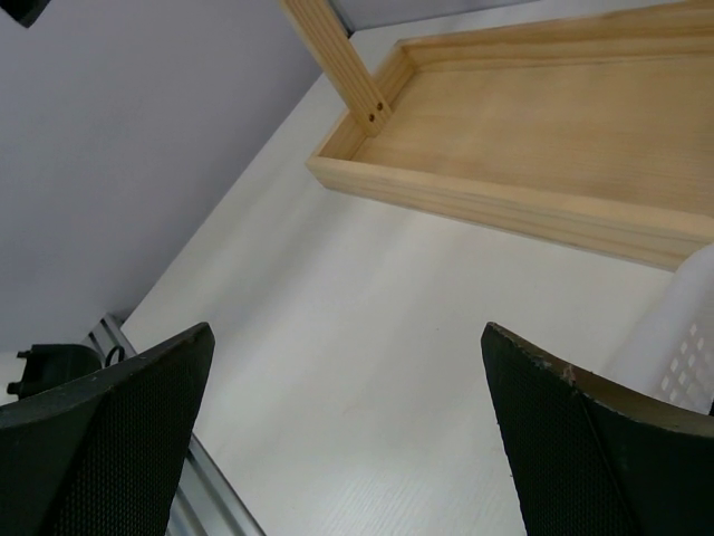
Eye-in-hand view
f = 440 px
[request] Estimate the distance between the camera and the counter at <368, 370>.
[reply] It's about 409 millimetres away.
[request] Checking: how far is the surface at <96, 75> from my camera right now?
[reply] Roughly 662 millimetres from the viewpoint.
[request] Estimate how far the surface at <395, 151> lies from the counter at <368, 370> in the physical scene.
[reply] Close to 296 millimetres.
[request] How far back from the lens is the surface at <222, 255>?
[reply] Close to 668 millimetres.
[request] For this photo, is the surface at <395, 151> or the surface at <604, 396> closer to the camera?
[reply] The surface at <604, 396>, I think.
[request] What's the camera's distance to the surface at <83, 299>?
[reply] Looks like 742 millimetres.
